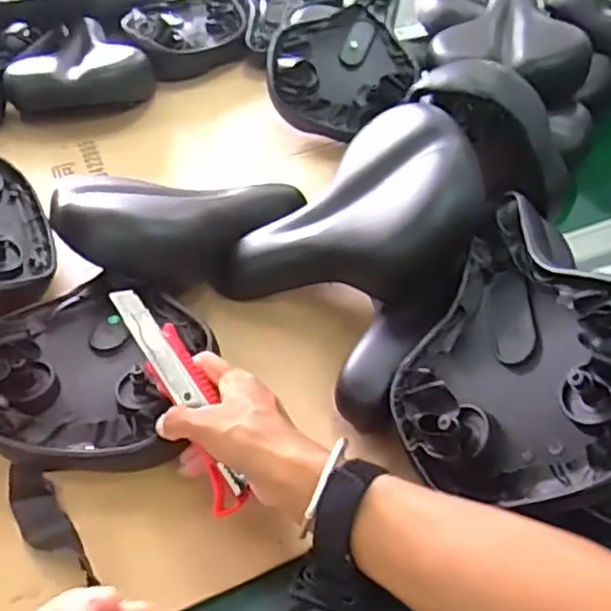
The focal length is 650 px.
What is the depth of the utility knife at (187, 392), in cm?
45.5
